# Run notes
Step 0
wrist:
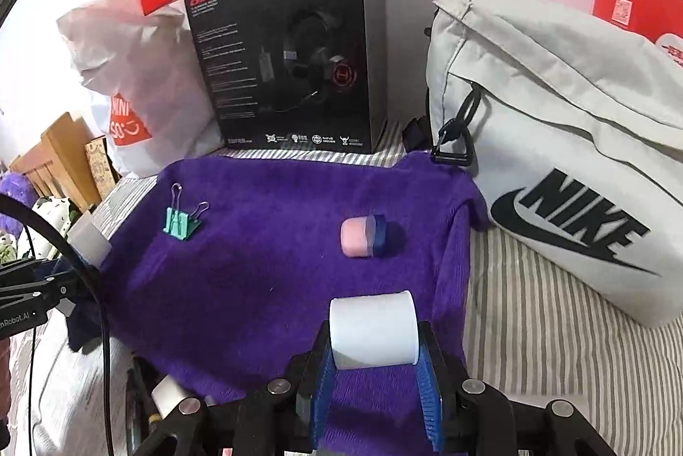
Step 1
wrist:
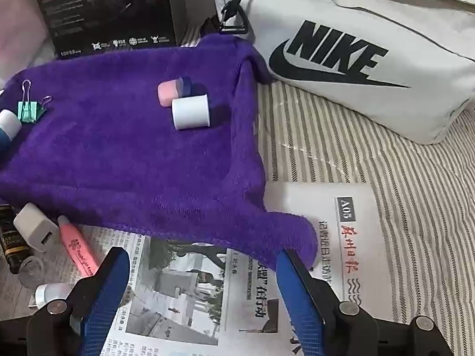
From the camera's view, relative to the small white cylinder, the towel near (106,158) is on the left.
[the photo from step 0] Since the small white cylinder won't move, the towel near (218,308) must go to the right in the image to meet it.
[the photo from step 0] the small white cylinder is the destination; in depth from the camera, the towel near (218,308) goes closer
